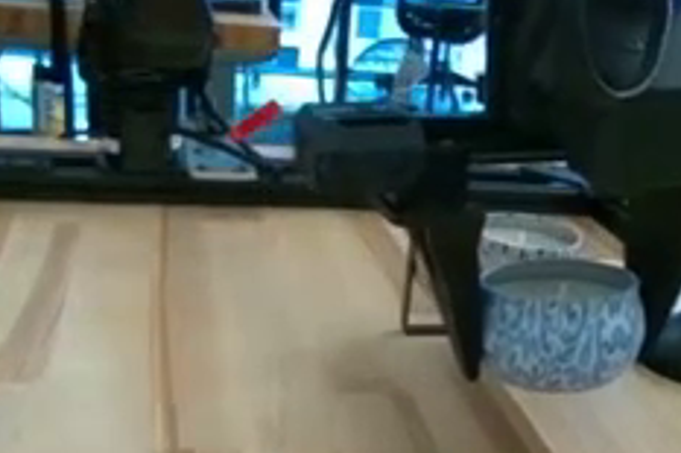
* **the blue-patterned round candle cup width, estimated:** 5.5 centimeters
